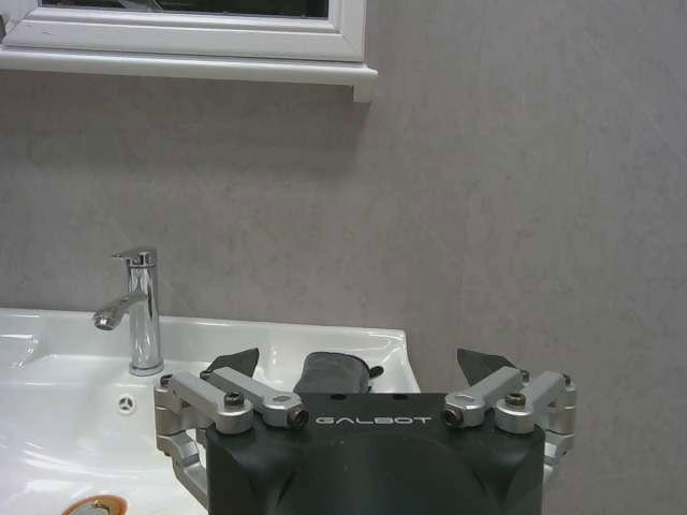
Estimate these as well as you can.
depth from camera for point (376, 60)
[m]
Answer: 0.650 m
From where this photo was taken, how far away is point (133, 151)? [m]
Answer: 0.677 m
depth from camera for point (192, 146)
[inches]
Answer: 26.5 in
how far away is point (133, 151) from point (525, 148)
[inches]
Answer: 24.8 in
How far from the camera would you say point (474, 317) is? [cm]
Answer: 69.9 cm
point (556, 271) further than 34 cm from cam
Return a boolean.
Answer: true
